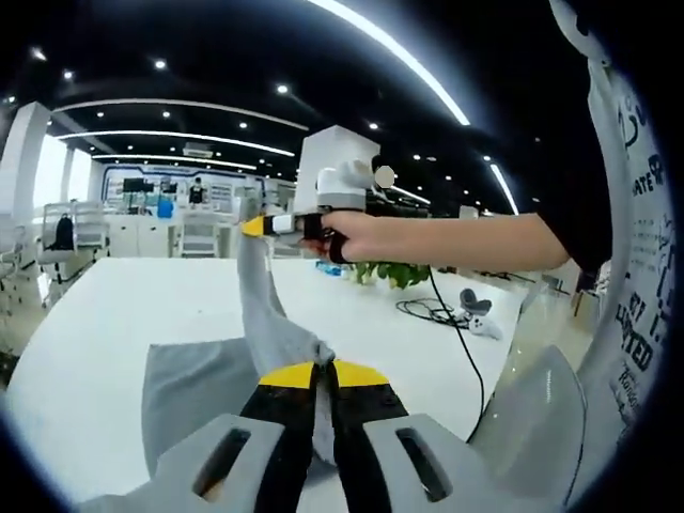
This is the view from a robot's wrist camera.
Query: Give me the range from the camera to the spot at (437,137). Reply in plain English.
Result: As far as I can tell, the spot at (437,137) is 3.36 metres from the camera.
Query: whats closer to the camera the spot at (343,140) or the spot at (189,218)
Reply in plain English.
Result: Depth-wise, of the spot at (343,140) and the spot at (189,218), the nearer is the spot at (189,218).
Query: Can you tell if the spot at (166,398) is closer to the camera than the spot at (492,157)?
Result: yes
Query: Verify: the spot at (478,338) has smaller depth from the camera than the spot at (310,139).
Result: yes
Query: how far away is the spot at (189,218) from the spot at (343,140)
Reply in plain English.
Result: The straight-line distance between the spot at (343,140) and the spot at (189,218) is 2.76 metres.
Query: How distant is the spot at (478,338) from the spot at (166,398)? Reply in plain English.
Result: The segment joining the spot at (166,398) and the spot at (478,338) has a length of 0.82 metres.
